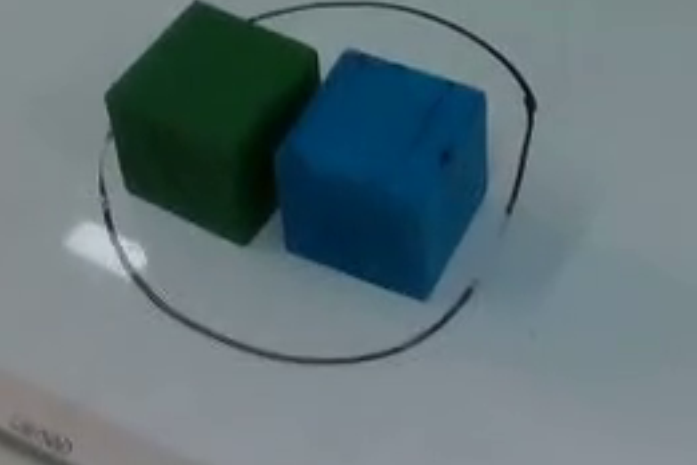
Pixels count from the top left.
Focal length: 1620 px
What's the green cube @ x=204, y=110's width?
about 5.3cm
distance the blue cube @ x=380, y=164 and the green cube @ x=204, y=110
about 5.9cm
